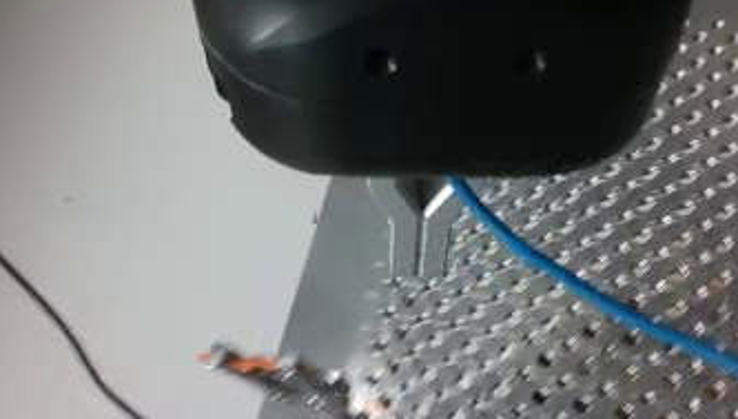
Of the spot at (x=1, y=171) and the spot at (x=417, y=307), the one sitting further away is the spot at (x=1, y=171).
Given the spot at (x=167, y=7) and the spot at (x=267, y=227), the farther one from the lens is the spot at (x=167, y=7).
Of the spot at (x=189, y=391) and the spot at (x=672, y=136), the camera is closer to the spot at (x=672, y=136).
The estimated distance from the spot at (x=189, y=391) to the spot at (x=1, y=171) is 678 mm.
